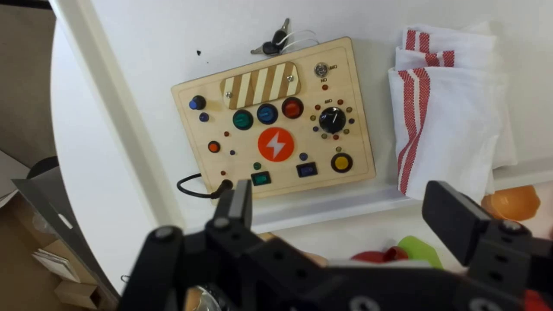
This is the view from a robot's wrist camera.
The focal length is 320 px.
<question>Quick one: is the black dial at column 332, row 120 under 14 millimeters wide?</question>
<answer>No</answer>
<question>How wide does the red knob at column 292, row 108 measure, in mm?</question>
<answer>Around 22 millimeters, I'd say.</answer>
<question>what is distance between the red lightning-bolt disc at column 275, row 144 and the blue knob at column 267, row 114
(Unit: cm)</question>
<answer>About 3.7 centimeters.</answer>
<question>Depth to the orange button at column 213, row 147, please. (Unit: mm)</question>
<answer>354 millimeters or so.</answer>
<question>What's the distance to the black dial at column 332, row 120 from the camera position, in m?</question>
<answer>It's 0.313 meters away.</answer>
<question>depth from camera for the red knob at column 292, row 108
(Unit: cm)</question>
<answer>Roughly 32.0 centimeters from the viewpoint.</answer>
